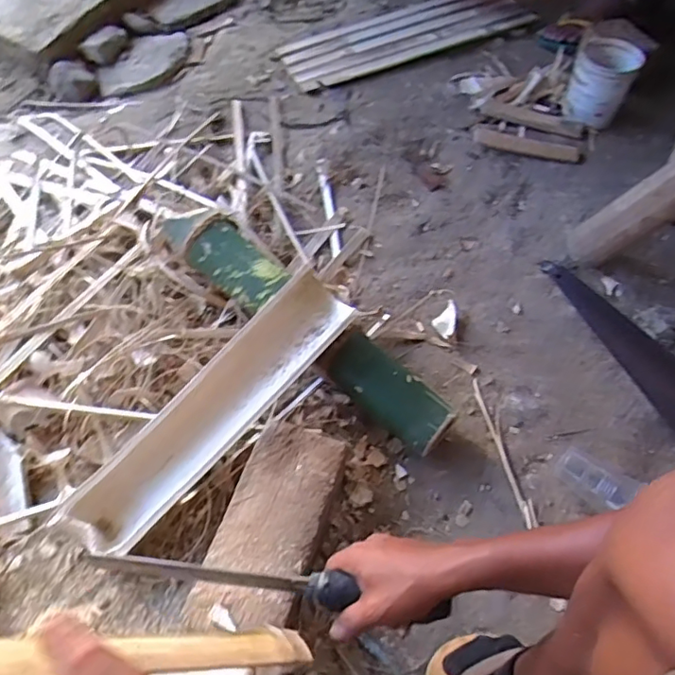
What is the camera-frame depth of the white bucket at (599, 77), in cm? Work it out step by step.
Edge pixels: (619, 38), (587, 127)
Actual span parallel to the image plane ≈ 18.5 cm
Span in pixels = √((619 - 587)² + (127 - 38)²) = 95 px
Focal length ≈ 570 px
Distance = focal length · actual span / span in pixels = 570 · 18.5 / 95 = 111.0 cm
